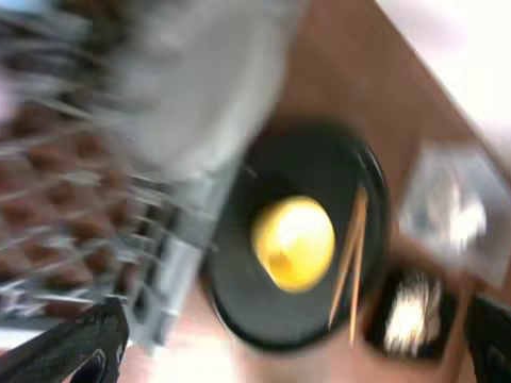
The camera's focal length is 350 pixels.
To reach the round black tray at pixel column 312, row 161, the hand has to go right.
The axial distance from the jaws to the round black tray at pixel column 312, row 161 is 16.6 in.
The Euclidean distance from the gripper fingertips to the yellow bowl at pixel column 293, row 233 is 15.7 in.
